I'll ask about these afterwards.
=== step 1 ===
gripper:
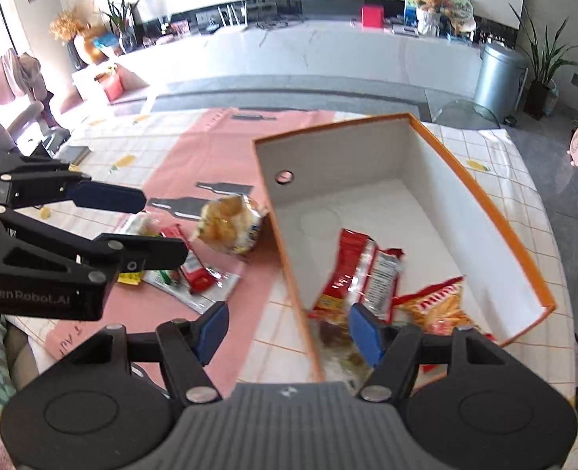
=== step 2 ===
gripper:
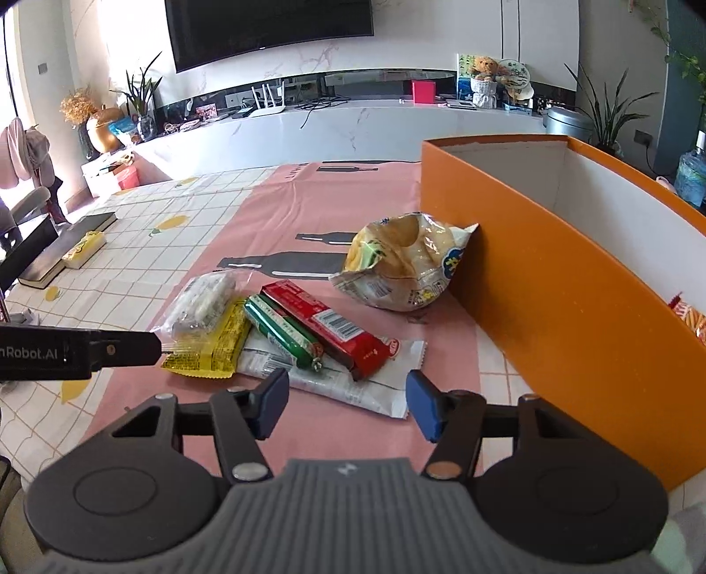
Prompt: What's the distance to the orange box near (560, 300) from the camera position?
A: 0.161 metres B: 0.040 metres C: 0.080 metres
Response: A

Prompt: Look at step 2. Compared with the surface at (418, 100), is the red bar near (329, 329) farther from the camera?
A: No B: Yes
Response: A

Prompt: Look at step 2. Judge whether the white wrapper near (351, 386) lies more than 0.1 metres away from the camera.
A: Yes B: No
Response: A

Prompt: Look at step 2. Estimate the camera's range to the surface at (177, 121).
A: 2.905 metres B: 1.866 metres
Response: B

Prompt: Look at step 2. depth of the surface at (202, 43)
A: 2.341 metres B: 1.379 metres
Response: B

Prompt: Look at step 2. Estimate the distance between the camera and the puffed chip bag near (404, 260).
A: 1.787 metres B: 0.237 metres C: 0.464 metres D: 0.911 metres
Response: B

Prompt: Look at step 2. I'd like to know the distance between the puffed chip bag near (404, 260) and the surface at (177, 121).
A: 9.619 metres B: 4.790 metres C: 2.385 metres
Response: C

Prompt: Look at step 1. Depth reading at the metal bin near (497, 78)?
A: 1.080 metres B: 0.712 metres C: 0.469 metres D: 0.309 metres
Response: A

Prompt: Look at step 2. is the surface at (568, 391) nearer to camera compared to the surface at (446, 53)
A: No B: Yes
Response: B

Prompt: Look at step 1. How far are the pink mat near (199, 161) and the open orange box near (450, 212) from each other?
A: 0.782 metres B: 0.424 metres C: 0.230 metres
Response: B

